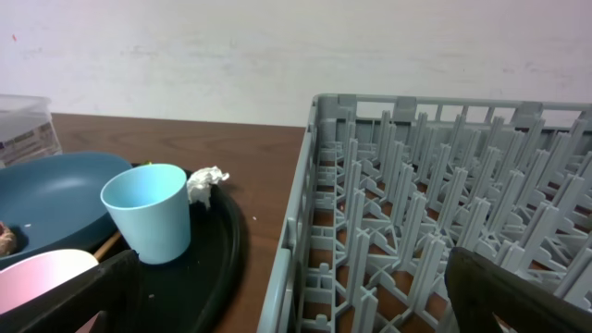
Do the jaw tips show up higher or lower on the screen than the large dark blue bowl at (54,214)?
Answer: lower
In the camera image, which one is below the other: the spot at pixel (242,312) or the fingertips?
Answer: the spot at pixel (242,312)
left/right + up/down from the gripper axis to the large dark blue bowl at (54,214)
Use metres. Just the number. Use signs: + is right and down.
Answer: [-0.304, 0.141]
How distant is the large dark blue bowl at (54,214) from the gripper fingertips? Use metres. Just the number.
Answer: 0.414
